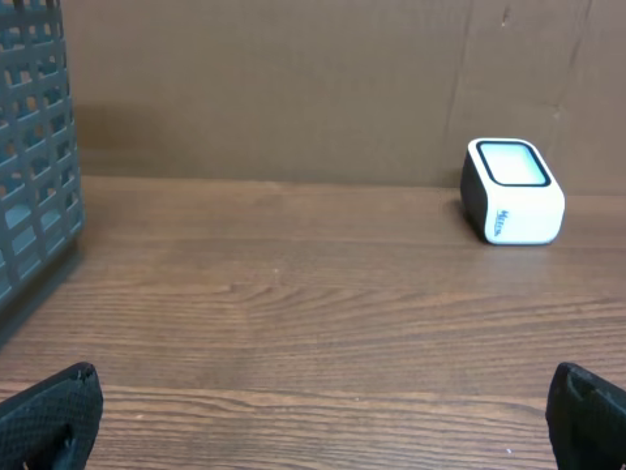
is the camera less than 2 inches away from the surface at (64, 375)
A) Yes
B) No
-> B
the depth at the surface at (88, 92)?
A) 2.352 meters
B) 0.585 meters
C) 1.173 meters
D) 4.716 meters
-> B
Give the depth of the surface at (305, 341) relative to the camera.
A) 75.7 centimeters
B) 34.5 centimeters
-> B
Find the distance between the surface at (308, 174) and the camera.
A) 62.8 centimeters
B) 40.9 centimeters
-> A
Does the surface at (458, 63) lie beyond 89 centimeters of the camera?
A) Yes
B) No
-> B
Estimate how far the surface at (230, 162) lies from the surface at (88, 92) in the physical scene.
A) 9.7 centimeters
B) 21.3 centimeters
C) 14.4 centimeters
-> B
